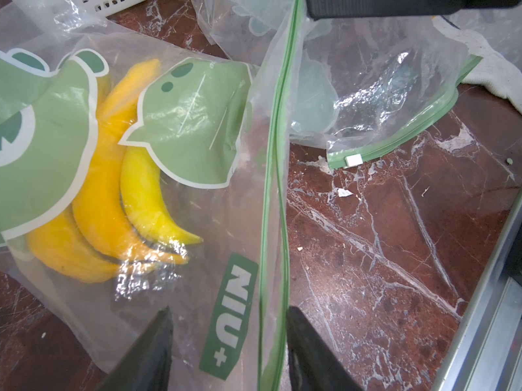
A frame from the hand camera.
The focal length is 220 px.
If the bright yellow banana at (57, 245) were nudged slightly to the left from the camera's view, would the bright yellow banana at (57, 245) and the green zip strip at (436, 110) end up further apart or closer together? Further apart
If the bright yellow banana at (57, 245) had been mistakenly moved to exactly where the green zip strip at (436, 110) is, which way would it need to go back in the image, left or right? Left
